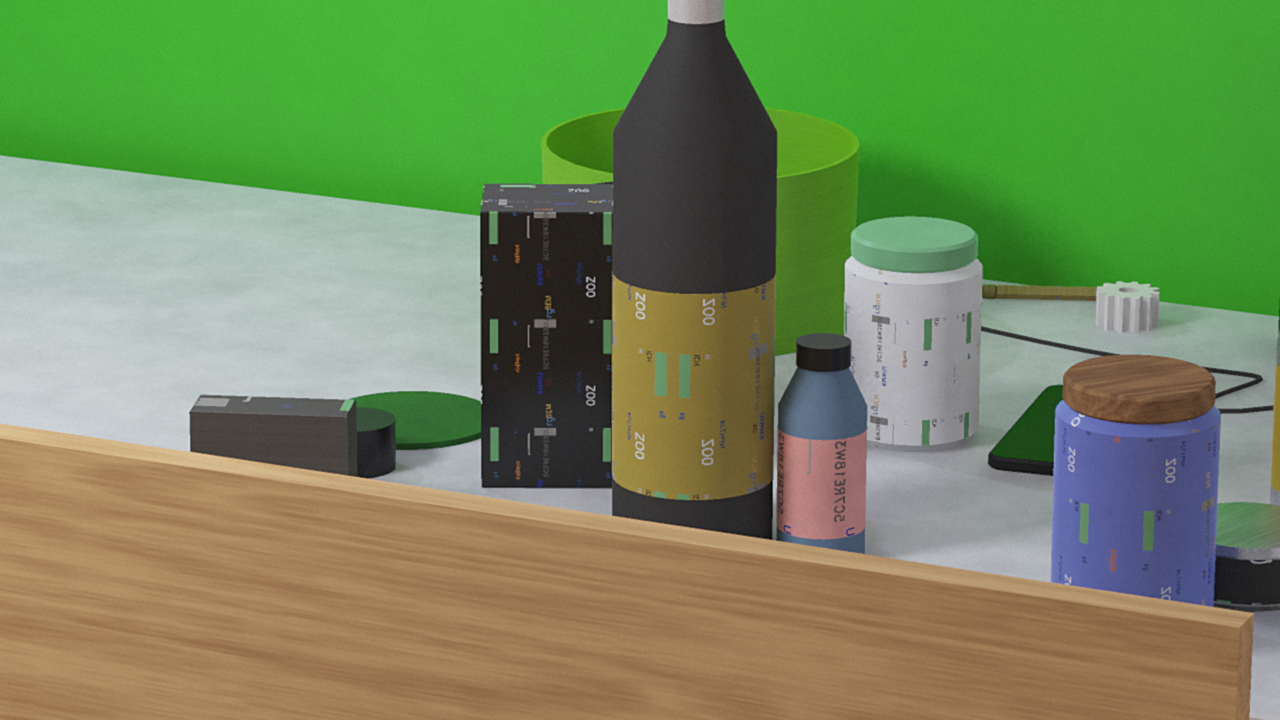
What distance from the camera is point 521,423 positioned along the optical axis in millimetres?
2745

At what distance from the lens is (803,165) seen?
3129mm

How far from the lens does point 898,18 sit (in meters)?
3.185

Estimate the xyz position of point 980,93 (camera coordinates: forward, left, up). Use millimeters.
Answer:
(3174, -222, 174)

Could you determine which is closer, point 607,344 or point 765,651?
point 765,651

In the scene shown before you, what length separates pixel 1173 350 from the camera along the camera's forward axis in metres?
3.022

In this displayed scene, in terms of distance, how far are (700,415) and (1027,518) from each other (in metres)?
0.223

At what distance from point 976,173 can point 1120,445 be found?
750 millimetres

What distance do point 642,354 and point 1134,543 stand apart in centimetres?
29.6

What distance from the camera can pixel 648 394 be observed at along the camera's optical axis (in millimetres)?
2602

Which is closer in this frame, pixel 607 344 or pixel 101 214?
pixel 607 344

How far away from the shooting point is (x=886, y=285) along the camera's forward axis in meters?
2.792

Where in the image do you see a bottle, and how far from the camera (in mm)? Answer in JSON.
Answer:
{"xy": [694, 287], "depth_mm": 2577}

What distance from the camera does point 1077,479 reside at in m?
2.479

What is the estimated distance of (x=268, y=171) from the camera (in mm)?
3419

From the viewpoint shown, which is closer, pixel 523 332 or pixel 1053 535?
pixel 1053 535

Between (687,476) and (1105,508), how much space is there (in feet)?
0.825

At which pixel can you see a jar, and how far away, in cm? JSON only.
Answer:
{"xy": [915, 330], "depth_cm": 279.6}

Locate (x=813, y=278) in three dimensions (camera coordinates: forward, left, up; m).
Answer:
(3.009, -0.107, 0.050)
